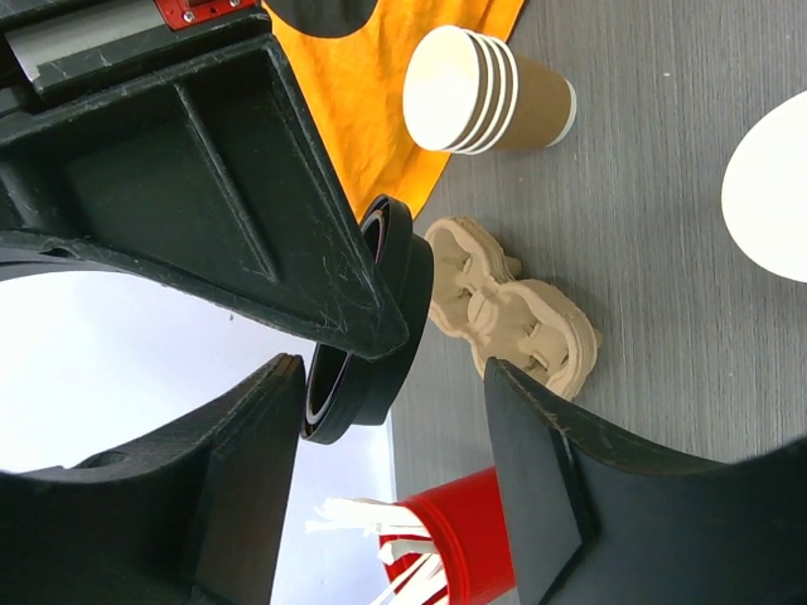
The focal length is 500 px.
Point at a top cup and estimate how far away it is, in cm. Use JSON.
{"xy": [447, 74], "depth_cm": 36.6}
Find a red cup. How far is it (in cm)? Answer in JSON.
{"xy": [460, 513], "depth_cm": 41.6}
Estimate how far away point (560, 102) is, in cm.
41.1
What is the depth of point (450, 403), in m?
0.60
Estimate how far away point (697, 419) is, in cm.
36.1
